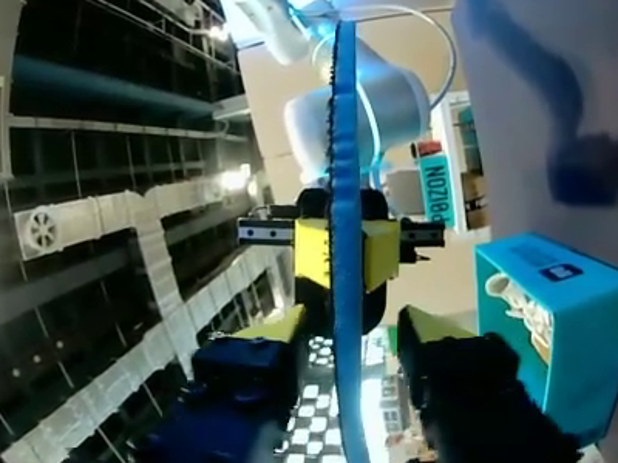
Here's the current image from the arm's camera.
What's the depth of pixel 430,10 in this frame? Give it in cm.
Approx. 167.4 centimeters.

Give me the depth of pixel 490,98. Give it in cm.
Approx. 65.9 centimeters.

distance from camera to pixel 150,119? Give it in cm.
Approx. 544.0 centimeters.

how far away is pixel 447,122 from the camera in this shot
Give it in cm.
Approx. 154.0 centimeters.

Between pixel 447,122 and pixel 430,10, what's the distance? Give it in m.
Approx. 0.894 meters.

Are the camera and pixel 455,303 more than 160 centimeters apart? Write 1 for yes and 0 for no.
1

